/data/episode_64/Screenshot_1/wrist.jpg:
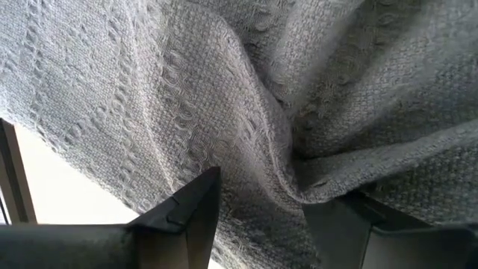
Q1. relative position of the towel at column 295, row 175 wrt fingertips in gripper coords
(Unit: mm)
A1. right 10, then up 11, then back 17

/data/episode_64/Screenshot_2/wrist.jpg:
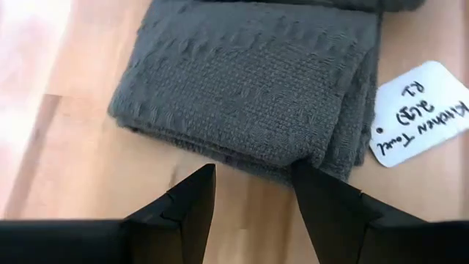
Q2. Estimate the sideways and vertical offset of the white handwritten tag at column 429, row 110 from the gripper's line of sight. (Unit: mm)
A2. right 81, then up 28

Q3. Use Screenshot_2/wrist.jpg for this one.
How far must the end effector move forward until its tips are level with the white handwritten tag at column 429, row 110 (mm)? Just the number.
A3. 11

